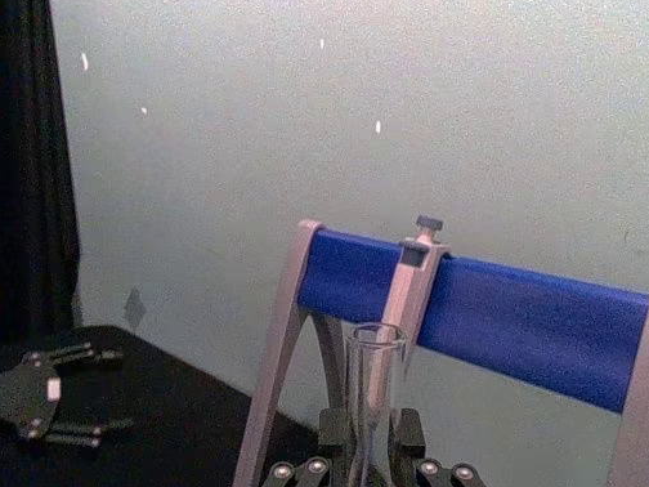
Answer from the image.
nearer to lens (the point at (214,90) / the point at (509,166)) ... the point at (509,166)
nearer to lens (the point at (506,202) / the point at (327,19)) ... the point at (506,202)
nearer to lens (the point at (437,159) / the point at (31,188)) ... the point at (437,159)
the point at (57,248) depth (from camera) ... 96.7 cm
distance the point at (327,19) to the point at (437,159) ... 19.7 cm
